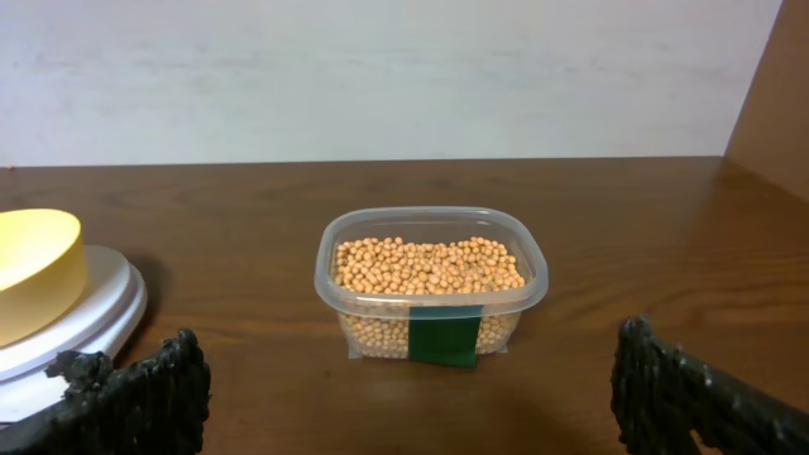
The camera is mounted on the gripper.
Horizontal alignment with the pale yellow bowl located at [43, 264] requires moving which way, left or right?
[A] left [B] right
A
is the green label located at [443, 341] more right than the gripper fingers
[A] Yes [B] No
A
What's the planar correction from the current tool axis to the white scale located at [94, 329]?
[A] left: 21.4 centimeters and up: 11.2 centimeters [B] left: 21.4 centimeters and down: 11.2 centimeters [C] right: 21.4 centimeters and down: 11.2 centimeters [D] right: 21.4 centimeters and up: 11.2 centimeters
B
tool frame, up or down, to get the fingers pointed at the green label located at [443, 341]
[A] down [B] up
A
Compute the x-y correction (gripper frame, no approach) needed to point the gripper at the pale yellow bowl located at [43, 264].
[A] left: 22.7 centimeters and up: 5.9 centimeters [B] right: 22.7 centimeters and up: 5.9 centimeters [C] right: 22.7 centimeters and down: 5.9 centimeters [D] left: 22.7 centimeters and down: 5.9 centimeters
D
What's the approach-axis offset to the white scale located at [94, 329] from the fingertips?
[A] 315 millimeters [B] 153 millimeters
B
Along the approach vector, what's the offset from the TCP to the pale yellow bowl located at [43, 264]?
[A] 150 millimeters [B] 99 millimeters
A
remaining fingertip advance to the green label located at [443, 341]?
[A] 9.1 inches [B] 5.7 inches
B
